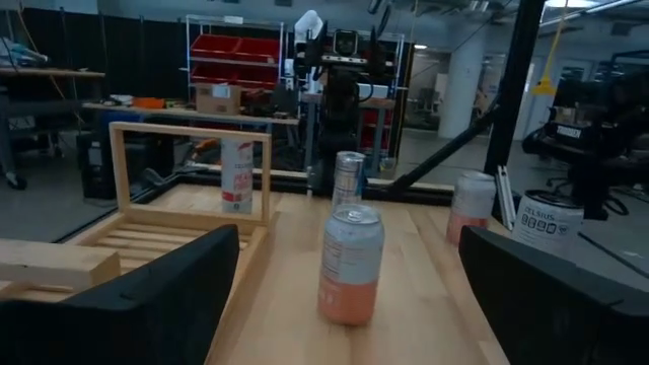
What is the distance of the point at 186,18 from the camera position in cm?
399.0

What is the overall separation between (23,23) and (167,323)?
473.7cm

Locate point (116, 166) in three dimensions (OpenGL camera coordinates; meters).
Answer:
(-0.344, 0.031, -0.532)

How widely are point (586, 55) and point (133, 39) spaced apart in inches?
217.85

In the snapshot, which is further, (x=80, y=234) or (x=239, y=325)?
(x=80, y=234)

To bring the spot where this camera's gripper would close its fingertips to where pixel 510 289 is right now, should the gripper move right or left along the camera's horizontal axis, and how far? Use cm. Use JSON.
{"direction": "right", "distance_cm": 3.7}

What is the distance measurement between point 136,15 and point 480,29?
174.36 inches

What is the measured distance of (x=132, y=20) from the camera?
3748 mm

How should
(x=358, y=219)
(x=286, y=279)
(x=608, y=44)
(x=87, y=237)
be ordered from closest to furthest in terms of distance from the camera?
(x=358, y=219)
(x=286, y=279)
(x=87, y=237)
(x=608, y=44)

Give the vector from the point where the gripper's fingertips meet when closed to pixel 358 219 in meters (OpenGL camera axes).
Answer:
(0.022, -0.015, -0.225)

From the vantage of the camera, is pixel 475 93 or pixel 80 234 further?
pixel 475 93

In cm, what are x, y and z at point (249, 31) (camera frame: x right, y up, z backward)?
(-96.0, 192.3, -408.4)

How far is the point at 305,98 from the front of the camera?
110.18 inches

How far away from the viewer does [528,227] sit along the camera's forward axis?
1.133 ft

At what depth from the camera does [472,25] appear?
451.4cm

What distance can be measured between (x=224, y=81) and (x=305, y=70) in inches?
129.30

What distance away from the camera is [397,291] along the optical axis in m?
0.43

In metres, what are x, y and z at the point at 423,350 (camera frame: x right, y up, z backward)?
(0.099, -0.169, -0.334)

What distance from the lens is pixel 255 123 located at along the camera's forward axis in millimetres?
2757

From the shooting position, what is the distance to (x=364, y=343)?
33.6 cm

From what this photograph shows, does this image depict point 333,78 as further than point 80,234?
Yes

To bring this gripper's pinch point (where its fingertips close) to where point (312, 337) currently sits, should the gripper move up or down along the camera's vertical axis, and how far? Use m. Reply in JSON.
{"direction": "down", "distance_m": 0.137}

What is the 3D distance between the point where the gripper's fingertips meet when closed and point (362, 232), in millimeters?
217

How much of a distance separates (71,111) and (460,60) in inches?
186.47

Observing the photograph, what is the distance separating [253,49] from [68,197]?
7.283 feet

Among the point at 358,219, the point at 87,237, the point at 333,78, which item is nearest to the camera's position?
the point at 358,219

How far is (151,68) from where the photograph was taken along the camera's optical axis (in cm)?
385.4
